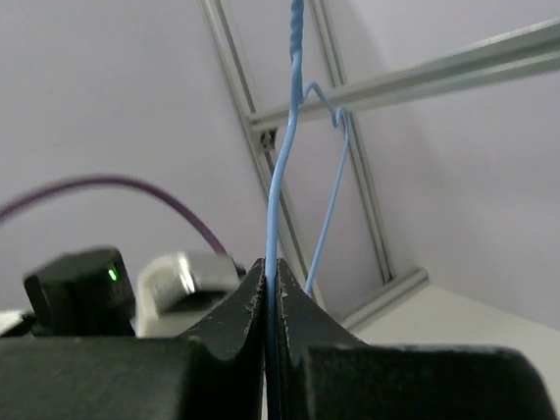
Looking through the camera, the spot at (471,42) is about 59.7 centimetres away.
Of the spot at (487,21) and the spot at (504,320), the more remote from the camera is the spot at (504,320).
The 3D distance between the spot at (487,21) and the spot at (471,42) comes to 3.9 centimetres.
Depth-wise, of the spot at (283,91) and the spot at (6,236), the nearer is the spot at (6,236).
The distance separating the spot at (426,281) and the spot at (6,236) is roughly 86.6 centimetres.
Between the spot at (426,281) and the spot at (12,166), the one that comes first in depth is the spot at (12,166).
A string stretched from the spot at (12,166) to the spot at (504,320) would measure 92.9 centimetres.
